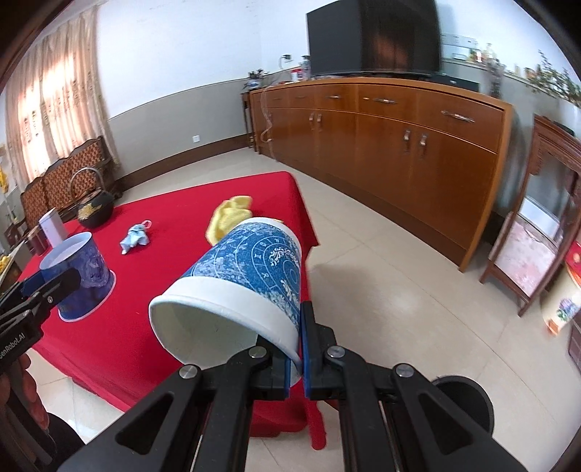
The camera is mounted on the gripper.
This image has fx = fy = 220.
Can you tell how far the spot at pixel [123, 194] is from the camera, in mm? Use a full sentence.
Answer:
The camera is separated from the spot at pixel [123, 194] by 2097 mm.
nearer the camera? the spot at pixel [236, 264] or the spot at pixel [459, 314]
Use a full sentence.
Answer:
In the depth comparison of the spot at pixel [236, 264] and the spot at pixel [459, 314], the closer one is the spot at pixel [236, 264].
How far does the spot at pixel [223, 358] lie from the point of view of this shot, in mm? Use a full sentence.
Answer:
The spot at pixel [223, 358] lies at roughly 122 mm from the camera.
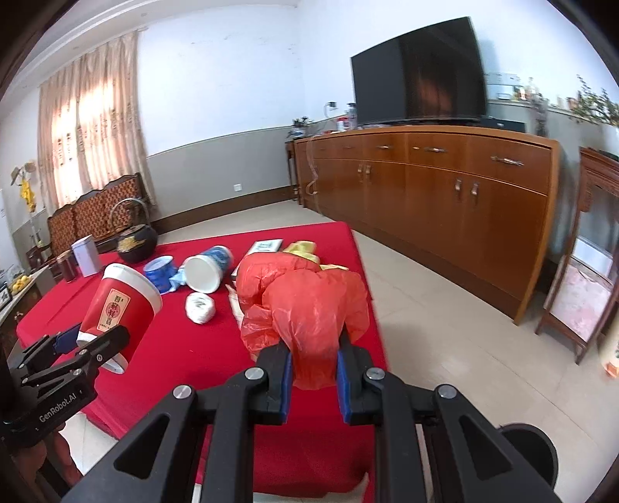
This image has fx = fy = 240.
Can you tell how far the spot at pixel [257, 76] is from the camera, in mm? Use a full sentence.
Answer:
The camera is separated from the spot at pixel [257, 76] by 2152 mm.
nearer the camera? the spot at pixel [396, 274] or the spot at pixel [146, 100]
Use a full sentence.
Answer:
In the depth comparison of the spot at pixel [396, 274] and the spot at pixel [146, 100], the closer one is the spot at pixel [396, 274].
How far does the spot at pixel [236, 314] lie from the point of view of this shot, in mm? Use a full sentence.
Answer:
The spot at pixel [236, 314] lies at roughly 306 mm from the camera.
